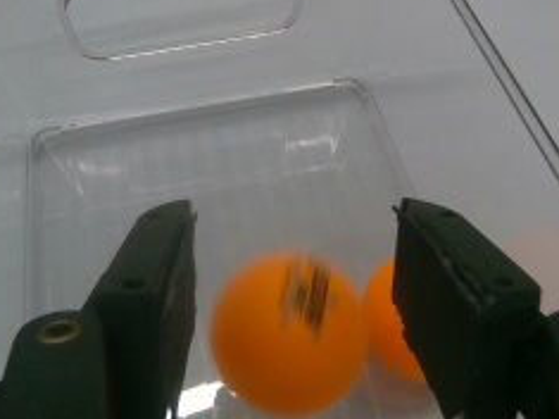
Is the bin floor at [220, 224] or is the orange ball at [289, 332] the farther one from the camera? The bin floor is the farther one.
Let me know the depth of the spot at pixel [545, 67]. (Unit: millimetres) 251 mm from the camera.
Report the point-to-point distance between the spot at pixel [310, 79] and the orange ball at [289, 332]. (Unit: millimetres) About 139 mm, straight-line.
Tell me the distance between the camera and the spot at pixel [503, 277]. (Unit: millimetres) Close to 65 mm.
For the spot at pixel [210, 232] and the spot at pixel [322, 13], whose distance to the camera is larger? The spot at pixel [322, 13] is the farther one.
